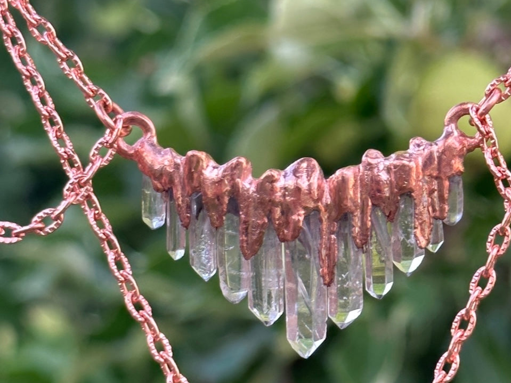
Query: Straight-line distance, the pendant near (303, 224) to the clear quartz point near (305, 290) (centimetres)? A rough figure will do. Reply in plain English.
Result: Roughly 1cm in a straight line.
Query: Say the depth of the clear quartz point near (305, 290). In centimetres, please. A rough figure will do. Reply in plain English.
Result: That's 21cm.
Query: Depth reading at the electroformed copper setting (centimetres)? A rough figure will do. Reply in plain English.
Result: Around 20cm.
